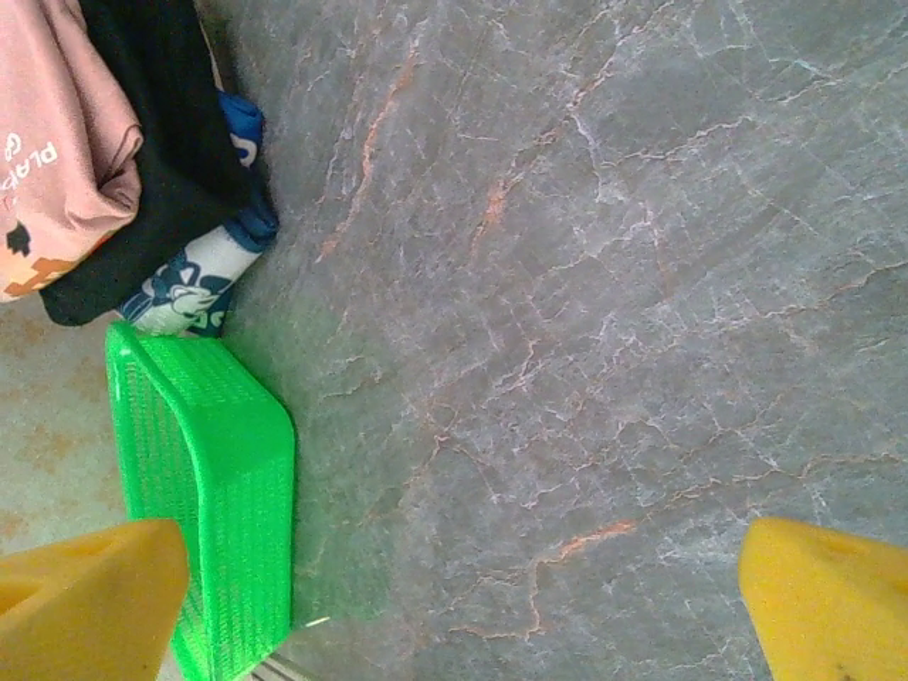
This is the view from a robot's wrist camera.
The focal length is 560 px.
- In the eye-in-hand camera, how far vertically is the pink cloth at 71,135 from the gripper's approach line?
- Up: 3.2 cm
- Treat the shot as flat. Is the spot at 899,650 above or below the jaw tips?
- Below
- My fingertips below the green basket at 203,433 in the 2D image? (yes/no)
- Yes
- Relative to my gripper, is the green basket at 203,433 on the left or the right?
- Left
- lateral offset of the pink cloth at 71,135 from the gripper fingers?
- Left: 26.1 cm
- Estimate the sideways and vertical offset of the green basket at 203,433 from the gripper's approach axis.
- Left: 19.4 cm; down: 17.7 cm
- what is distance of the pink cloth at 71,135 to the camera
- Approx. 36.8 cm
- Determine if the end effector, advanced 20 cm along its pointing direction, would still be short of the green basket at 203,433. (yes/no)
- Yes
